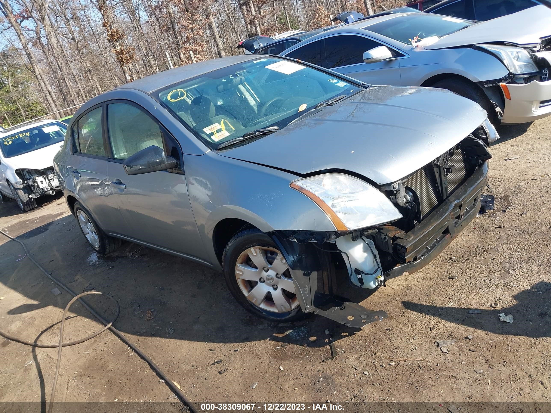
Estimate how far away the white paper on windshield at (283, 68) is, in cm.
412.1
